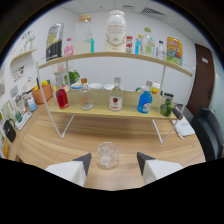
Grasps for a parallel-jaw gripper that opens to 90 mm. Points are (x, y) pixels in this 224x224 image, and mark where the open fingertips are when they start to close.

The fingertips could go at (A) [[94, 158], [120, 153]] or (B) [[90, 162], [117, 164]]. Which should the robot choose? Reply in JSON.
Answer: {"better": "A", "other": "slips"}

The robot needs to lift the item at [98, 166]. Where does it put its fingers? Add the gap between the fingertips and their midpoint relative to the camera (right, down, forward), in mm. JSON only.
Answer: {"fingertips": [[94, 156], [121, 156]], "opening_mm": 89, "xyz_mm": [-13, 142, 256]}

